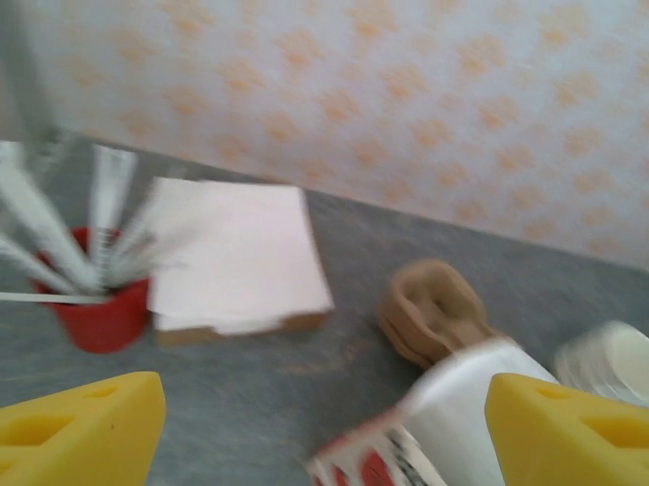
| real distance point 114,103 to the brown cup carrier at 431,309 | 0.542 m |
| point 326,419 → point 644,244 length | 0.700 m |
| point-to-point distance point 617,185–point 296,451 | 0.636 m |
